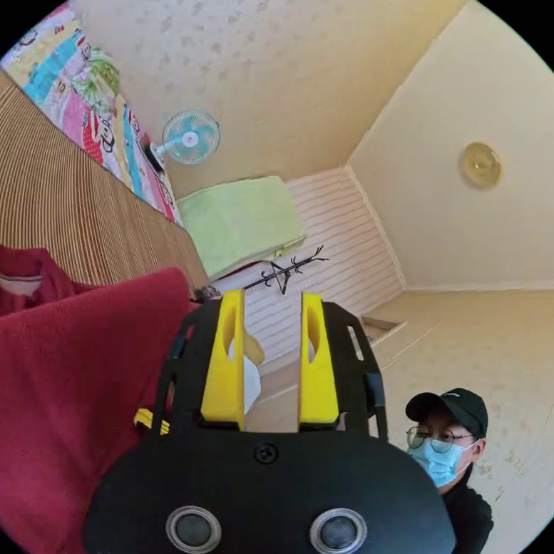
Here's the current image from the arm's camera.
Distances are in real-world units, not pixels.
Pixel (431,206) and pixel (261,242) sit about 2.16 m from each other.
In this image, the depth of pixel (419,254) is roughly 2.53 m.
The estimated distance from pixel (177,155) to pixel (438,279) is 3.31 m.
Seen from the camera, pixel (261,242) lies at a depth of 2.47 m.
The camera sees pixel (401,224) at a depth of 2.63 m.
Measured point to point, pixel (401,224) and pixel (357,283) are 1.17 m apart.
